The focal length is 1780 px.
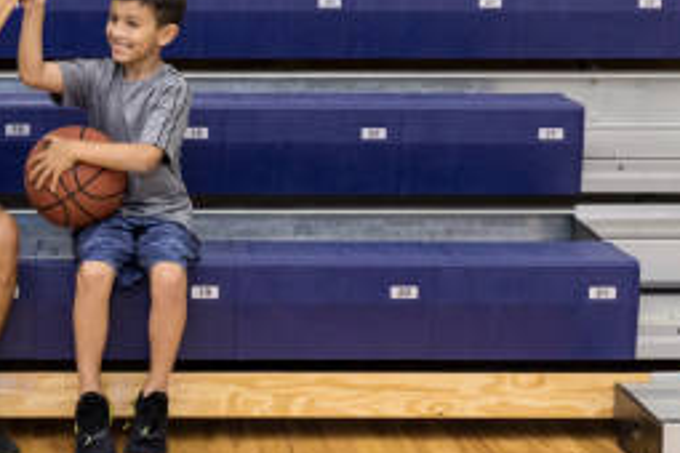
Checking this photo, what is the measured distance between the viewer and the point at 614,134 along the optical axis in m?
4.45

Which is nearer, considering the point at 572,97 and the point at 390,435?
the point at 390,435

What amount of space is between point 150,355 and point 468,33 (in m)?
1.48

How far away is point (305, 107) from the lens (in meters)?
4.04

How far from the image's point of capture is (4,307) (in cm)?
338

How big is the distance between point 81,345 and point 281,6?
1377 mm

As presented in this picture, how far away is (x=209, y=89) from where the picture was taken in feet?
14.4

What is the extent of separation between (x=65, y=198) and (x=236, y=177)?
0.64m

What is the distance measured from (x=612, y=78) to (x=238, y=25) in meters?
0.99

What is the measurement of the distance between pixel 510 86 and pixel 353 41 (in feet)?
1.45

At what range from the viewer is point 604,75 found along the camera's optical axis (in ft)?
15.4

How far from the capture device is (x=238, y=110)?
13.1ft

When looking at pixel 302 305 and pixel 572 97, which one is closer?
pixel 302 305

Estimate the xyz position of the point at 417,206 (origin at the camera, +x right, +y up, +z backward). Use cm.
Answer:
(18, 5, -415)

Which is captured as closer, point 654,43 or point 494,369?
point 494,369

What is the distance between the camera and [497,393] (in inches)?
144

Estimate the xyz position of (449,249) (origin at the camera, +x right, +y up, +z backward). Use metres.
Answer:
(0.23, -0.05, -3.80)

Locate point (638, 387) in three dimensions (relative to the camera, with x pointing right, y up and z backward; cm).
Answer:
(59, -32, -362)

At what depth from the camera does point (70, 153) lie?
3.42 m

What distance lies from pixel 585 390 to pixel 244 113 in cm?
97

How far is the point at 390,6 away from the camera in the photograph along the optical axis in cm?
453
